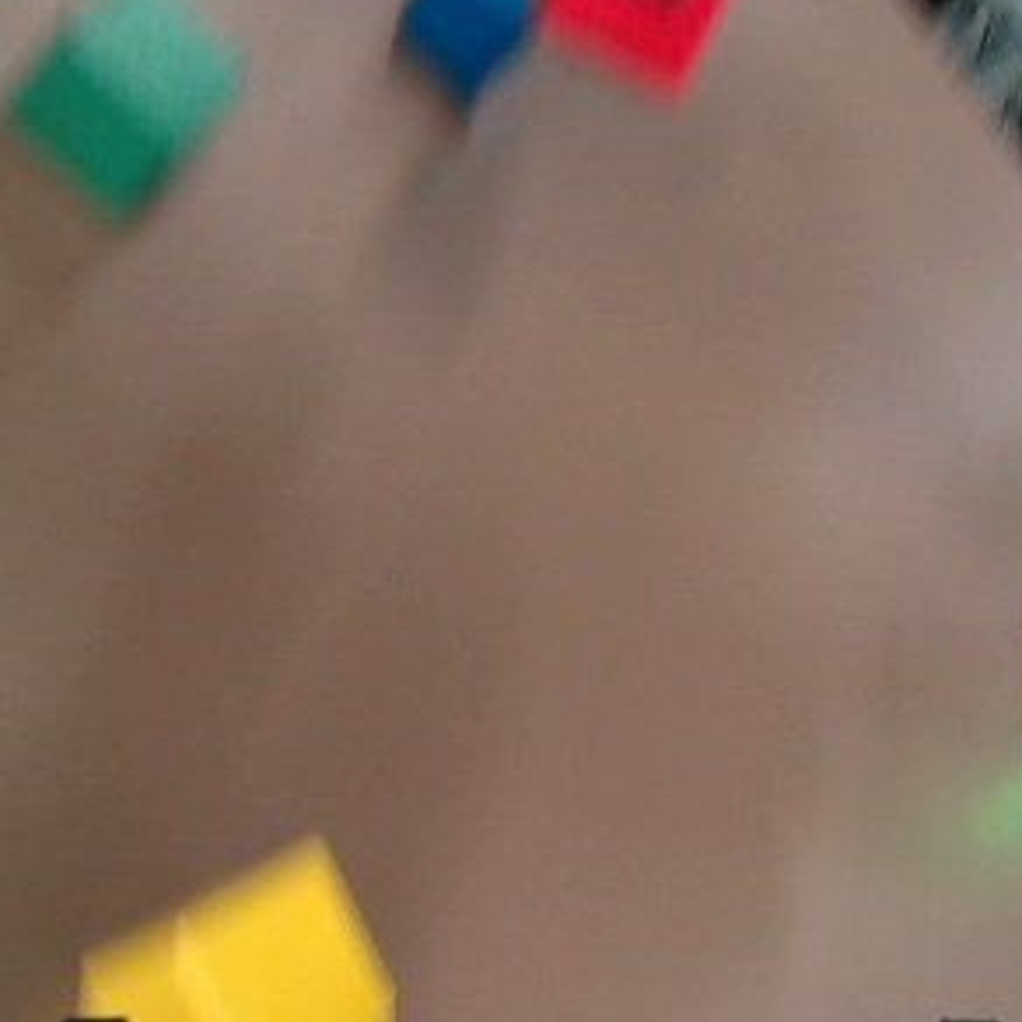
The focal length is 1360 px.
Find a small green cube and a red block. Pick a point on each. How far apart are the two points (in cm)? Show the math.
Small green cube: pixel (138, 71), depth ≈ 44.6 cm
Red block: pixel (610, 1), depth ≈ 51.5 cm
Gap in the image plane ≈ 16.3 cm
Depth gap = 51.5 - 44.6 = 6.9 cm
Straight-line distance = √(gap in the image plane² + depth gap²) = √(16.3² + 6.9²) = 17.7 cm
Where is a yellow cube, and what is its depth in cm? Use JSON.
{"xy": [253, 999], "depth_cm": 33.8}
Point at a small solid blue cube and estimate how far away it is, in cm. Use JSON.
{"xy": [463, 26], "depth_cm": 64.3}
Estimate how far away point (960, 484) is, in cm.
93.0
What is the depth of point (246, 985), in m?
0.338
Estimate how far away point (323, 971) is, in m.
0.355
